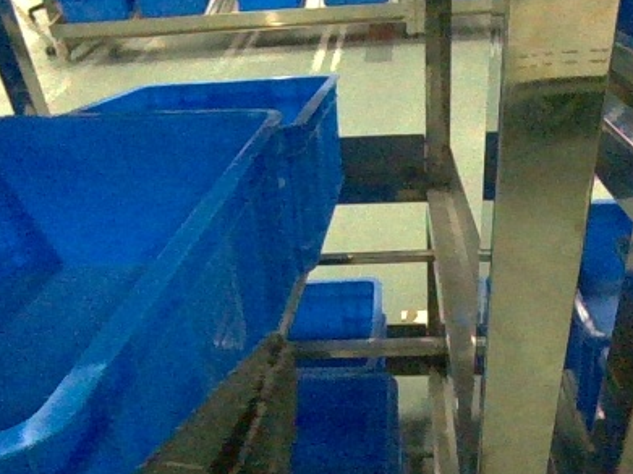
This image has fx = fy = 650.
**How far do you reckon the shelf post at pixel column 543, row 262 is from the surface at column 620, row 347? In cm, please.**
Roughly 9.8 centimetres

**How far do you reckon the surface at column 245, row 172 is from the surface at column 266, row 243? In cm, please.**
Roughly 8.7 centimetres

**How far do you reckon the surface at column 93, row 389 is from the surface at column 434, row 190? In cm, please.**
Roughly 76.9 centimetres

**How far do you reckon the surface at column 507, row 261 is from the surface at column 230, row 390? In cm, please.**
Roughly 19.8 centimetres

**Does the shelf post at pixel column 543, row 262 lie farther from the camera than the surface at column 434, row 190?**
No

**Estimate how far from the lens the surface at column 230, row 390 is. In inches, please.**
Roughly 3.4 inches

